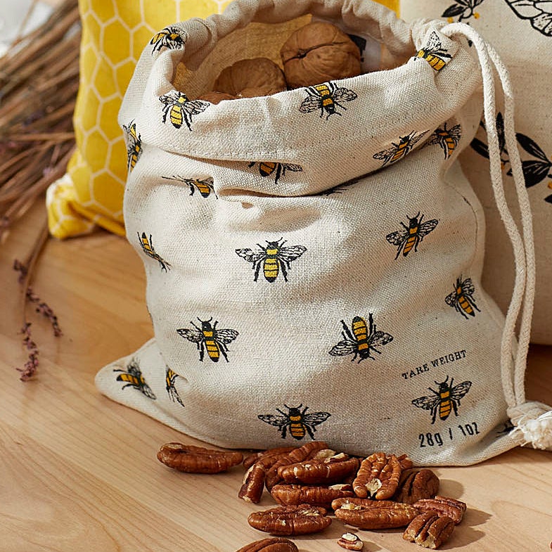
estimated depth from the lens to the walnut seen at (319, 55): 93.8 cm
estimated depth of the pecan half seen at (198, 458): 89.7 cm
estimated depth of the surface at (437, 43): 91.6 cm
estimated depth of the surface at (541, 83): 96.1 cm
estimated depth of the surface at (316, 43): 94.7 cm
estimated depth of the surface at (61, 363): 97.5 cm
